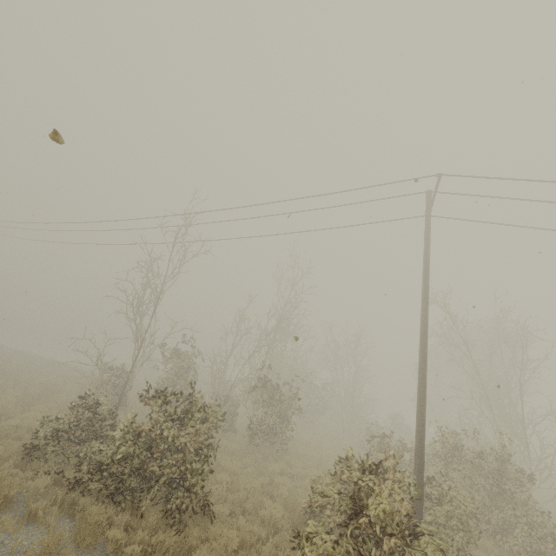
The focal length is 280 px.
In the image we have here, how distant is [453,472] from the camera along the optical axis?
35.4 feet

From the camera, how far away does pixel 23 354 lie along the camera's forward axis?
30.3 meters

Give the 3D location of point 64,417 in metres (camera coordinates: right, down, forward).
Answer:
(-6.96, 4.55, 9.08)

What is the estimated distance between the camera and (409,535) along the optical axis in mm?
4957

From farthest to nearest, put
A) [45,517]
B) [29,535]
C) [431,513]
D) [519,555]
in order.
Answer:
[519,555] > [431,513] > [45,517] > [29,535]

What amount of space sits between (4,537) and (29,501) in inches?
54.8

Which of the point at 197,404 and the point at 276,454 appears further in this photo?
the point at 276,454

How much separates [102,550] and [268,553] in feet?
12.4

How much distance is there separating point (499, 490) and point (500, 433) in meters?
1.80

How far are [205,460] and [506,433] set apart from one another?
36.0 feet

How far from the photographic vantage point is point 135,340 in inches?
558

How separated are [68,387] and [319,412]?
19520mm

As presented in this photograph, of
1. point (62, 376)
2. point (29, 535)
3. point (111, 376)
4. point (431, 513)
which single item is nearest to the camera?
point (29, 535)

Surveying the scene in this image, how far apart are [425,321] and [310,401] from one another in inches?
662

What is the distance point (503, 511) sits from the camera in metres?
10.1

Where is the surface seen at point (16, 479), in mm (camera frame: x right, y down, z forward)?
(-7074, 5431, 7508)

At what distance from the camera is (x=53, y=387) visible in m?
19.1

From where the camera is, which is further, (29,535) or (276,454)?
(276,454)

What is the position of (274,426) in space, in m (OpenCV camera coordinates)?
(-0.21, 8.08, 15.08)

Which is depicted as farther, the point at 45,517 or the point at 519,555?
the point at 519,555

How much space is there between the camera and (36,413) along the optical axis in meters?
12.3

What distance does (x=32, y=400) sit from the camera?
14.4m

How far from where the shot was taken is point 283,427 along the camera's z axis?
47.9 feet
